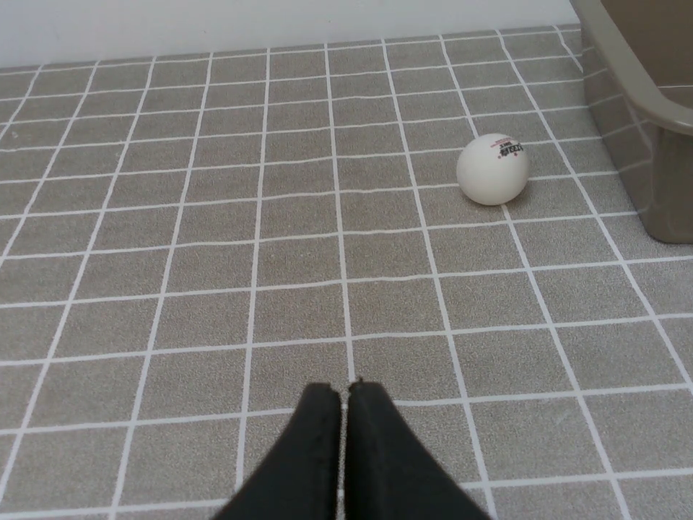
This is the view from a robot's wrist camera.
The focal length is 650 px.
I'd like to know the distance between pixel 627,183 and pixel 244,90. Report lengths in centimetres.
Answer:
Looks like 28.6 centimetres.
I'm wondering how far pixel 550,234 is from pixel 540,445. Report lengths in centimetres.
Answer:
Roughly 13.7 centimetres.
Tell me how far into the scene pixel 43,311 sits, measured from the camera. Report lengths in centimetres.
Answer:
33.2 centimetres.
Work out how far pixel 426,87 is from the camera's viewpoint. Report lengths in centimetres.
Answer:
Pixel 426,87 sits about 49.6 centimetres away.
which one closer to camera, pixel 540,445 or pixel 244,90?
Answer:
It looks like pixel 540,445 is nearer.
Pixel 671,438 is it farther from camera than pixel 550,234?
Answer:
No
